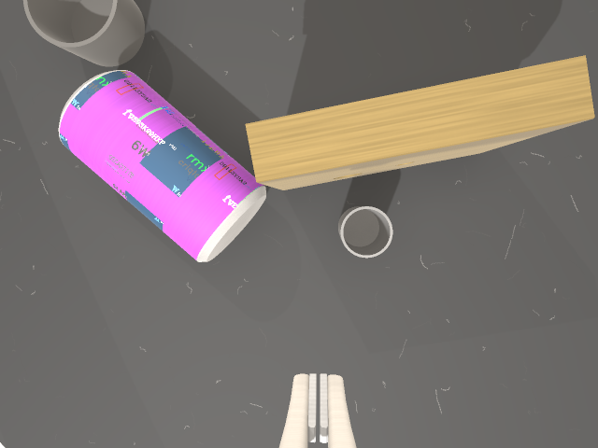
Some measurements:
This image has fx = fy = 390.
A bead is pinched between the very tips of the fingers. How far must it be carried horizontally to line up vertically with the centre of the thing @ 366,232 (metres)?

approximately 0.05 m

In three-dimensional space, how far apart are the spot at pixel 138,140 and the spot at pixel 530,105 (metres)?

approximately 0.20 m

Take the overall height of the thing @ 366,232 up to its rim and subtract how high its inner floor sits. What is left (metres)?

approximately 0.04 m

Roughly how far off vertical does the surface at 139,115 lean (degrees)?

approximately 56 deg

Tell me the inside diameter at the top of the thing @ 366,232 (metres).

approximately 0.03 m

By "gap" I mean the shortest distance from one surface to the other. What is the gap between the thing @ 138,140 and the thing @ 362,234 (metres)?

approximately 0.05 m

